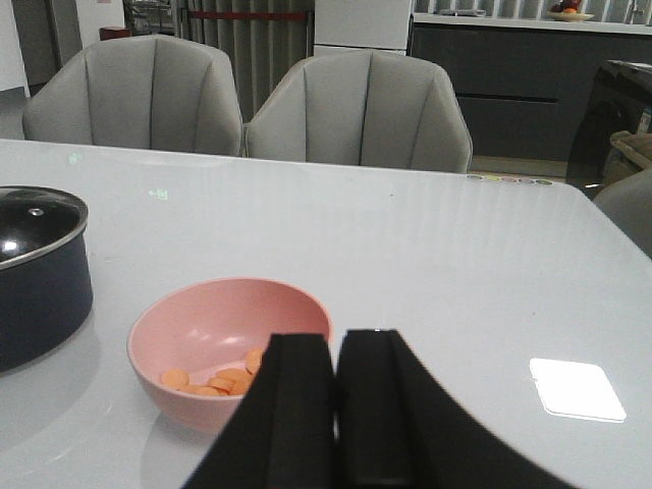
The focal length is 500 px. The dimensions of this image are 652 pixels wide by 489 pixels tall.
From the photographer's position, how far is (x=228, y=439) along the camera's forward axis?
0.249ft

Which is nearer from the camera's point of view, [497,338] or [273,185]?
[497,338]

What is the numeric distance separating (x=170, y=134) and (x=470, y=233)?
77.5 cm

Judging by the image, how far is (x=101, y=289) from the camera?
0.490 m

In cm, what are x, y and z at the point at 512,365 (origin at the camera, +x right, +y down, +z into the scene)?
(15.1, 10.8, 41.4)

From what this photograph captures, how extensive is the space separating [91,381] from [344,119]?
852mm

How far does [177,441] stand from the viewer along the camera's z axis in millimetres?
331

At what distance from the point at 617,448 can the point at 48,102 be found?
1151 mm

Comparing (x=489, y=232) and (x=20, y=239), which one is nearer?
(x=20, y=239)

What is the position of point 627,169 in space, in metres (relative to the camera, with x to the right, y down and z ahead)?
(0.847, -0.184, 1.436)

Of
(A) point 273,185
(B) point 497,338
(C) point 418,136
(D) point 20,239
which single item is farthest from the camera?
(C) point 418,136

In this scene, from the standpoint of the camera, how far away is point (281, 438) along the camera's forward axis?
7.7cm

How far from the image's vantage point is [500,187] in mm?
794

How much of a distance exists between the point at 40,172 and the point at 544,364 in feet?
2.491

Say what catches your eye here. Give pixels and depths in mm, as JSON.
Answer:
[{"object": "pink bowl", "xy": [204, 326], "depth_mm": 399}]

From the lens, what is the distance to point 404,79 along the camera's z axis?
3.544 ft

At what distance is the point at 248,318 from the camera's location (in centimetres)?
41.1

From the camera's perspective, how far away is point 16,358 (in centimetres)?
38.3
